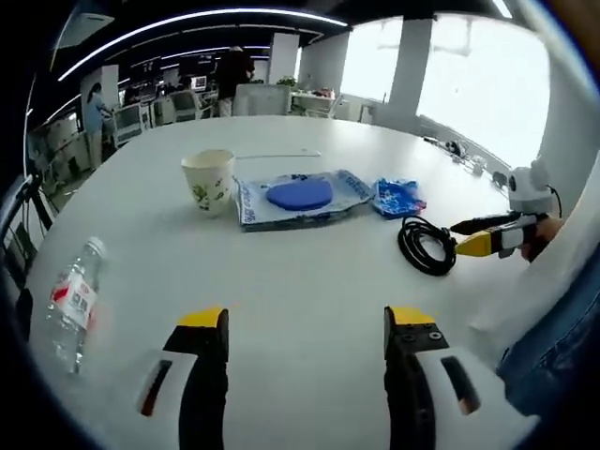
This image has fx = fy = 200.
How much further from the camera does the surface at (398, 157) appear to be than the surface at (461, 191)?
Options: 19.7 cm | 11.9 cm
=> 11.9 cm
Can you tell how far the surface at (281, 134) is from the camera?
Options: 117.5 cm | 61.8 cm | 17.1 cm | 32.5 cm
=> 61.8 cm
What depth does the camera see the surface at (200, 106) at?
Options: 121.2 cm | 206.4 cm
=> 206.4 cm
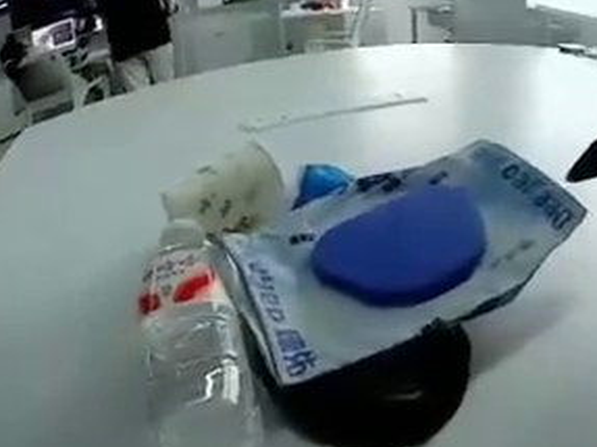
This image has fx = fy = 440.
How much further from the camera does the surface at (227, 61) appear to be than the surface at (558, 55)?
Options: 44.8 cm | 31.1 cm
=> 44.8 cm
Can you tell how far the surface at (192, 325) is from the camera?
Options: 9.0 cm | 19.2 cm
=> 19.2 cm
What depth does the camera see the surface at (483, 34) at?
Options: 167.3 cm | 478.8 cm | 283.0 cm | 809.8 cm
=> 283.0 cm
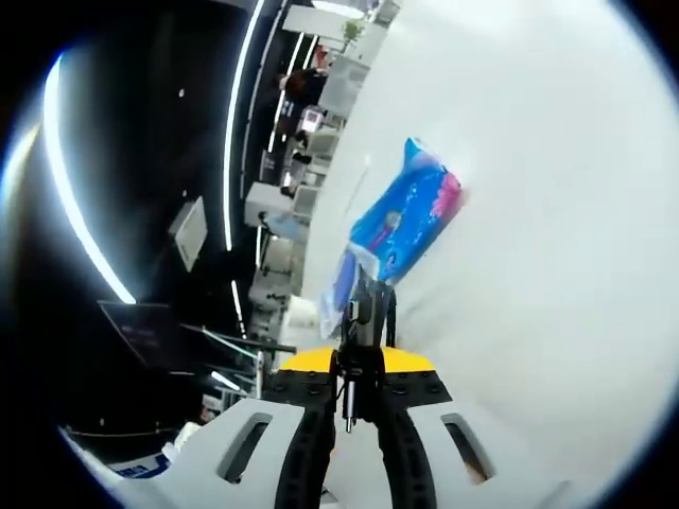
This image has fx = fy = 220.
Can you tell how far the surface at (445, 356) is from the camera?
Options: 35.3 cm | 24.1 cm | 16.4 cm | 11.2 cm
=> 16.4 cm
What depth does the camera see the surface at (522, 213) at?
Options: 12.0 cm | 25.0 cm | 5.8 cm
=> 12.0 cm
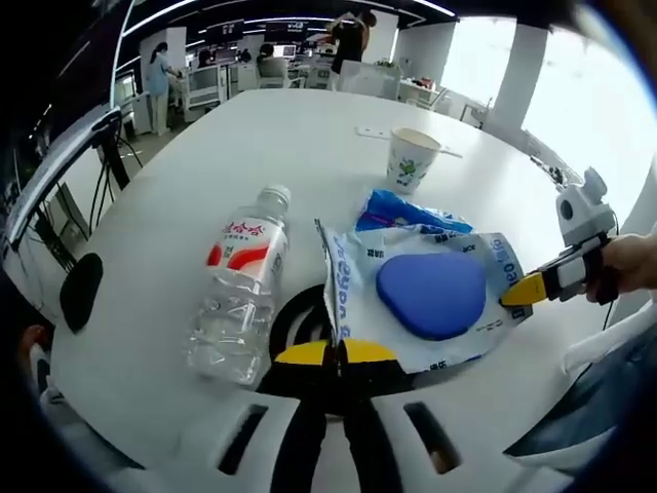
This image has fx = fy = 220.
Can you tell how far the surface at (420, 292) is from the camera?
Options: 29.3 cm | 15.1 cm
=> 15.1 cm
What depth does the camera see the surface at (302, 286) at?
Options: 11.8 cm | 18.5 cm | 29.0 cm | 45.4 cm
=> 18.5 cm
